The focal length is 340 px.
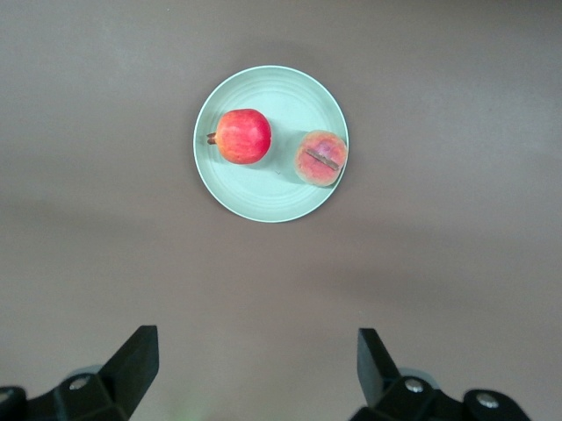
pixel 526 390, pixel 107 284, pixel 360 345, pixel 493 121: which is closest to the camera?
pixel 360 345

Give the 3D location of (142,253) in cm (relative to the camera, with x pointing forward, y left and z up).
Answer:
(55.1, 22.9, -6.9)

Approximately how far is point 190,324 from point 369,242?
32.9cm

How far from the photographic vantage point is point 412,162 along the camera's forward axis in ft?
1.733

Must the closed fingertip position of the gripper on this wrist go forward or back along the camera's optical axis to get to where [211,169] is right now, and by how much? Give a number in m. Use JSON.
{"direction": "forward", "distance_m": 0.353}

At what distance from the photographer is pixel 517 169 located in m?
0.533

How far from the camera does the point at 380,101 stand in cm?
50.9

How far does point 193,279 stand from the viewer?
56.1 centimetres

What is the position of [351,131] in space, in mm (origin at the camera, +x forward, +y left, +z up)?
(518, -104, 123)

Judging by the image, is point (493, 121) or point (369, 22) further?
point (493, 121)

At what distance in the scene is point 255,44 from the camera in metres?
0.488

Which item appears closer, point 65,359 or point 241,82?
point 241,82

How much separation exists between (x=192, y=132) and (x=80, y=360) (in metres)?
0.444

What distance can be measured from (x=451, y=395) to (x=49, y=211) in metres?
0.757

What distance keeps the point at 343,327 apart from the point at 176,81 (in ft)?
1.565

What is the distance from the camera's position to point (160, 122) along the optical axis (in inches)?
20.02

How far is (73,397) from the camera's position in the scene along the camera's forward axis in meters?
0.099

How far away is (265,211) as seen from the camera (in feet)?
1.734

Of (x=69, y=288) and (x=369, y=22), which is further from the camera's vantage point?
(x=69, y=288)

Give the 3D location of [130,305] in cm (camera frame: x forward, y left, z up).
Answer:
(56.9, 25.7, -15.8)

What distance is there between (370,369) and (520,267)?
0.572m

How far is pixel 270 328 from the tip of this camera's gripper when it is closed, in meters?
0.438

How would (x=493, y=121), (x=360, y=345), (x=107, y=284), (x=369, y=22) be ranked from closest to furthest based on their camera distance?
(x=360, y=345), (x=369, y=22), (x=493, y=121), (x=107, y=284)

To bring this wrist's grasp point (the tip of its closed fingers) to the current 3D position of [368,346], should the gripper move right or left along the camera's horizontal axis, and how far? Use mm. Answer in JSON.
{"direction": "right", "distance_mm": 43}

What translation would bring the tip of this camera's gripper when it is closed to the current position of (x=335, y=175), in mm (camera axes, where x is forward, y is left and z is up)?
(322, -86, 111)

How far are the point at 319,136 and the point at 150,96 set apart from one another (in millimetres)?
256

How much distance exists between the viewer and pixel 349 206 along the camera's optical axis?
0.540 m
